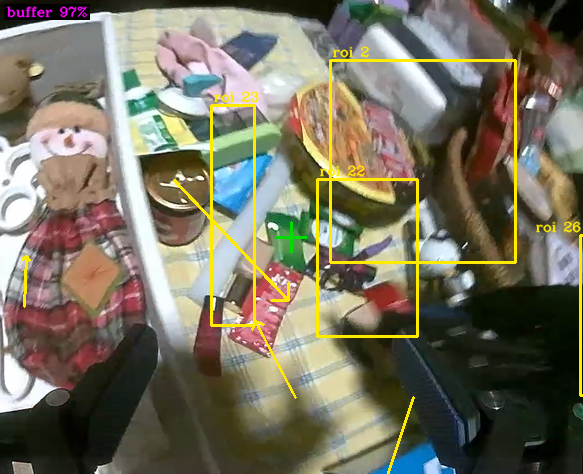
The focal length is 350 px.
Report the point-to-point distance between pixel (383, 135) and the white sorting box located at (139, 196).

~26.8 cm

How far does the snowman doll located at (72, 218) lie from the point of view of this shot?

~20.9 cm

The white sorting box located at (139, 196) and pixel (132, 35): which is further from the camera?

Pixel (132, 35)

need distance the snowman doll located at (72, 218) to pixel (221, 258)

~11.9 cm

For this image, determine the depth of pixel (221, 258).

~26.6 cm

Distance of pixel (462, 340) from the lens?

~15.9 cm

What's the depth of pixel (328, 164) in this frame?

~28.9 cm

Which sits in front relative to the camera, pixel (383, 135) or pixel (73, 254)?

Pixel (73, 254)

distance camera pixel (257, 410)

~22.6 cm

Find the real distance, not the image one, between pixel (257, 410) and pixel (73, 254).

~17.0 cm

